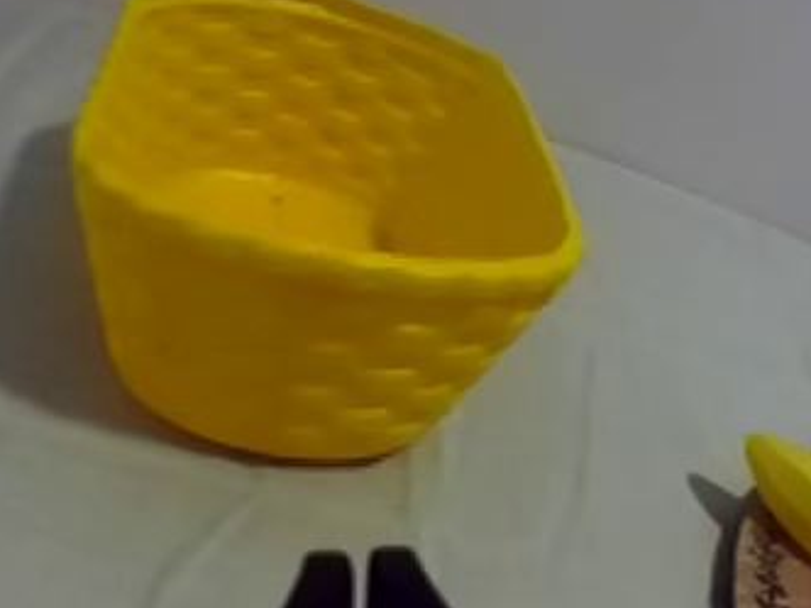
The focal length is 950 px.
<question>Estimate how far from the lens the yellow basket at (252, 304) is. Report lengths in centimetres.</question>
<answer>Looks like 30.0 centimetres.</answer>
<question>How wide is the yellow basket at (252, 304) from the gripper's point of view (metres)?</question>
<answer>Maybe 0.172 metres.</answer>
